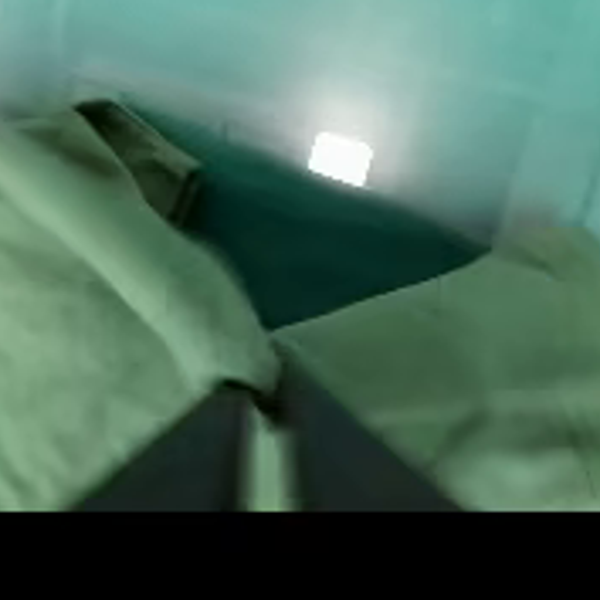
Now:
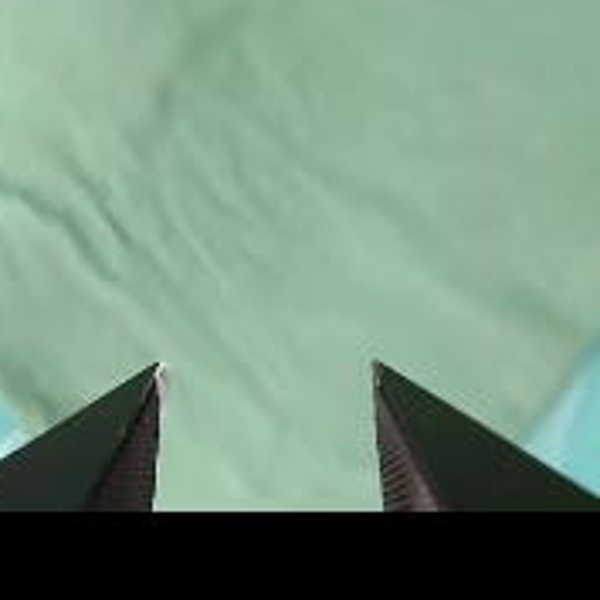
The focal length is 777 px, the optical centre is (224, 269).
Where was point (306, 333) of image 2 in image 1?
out of view
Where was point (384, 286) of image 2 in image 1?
out of view
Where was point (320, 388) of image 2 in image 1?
out of view
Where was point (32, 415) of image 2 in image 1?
out of view
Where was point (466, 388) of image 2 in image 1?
out of view
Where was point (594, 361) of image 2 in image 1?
out of view
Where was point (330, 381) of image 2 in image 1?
out of view
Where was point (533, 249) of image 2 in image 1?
out of view
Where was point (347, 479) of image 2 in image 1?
out of view
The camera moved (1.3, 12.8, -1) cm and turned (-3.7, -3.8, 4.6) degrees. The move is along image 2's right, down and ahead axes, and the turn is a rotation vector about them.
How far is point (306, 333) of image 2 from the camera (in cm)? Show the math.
Match in image 1: out of view, so can't triangulate
Estimated depth ≈ 38.9 cm
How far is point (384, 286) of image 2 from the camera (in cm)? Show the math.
Match in image 1: out of view, so can't triangulate
Estimated depth ≈ 36.8 cm
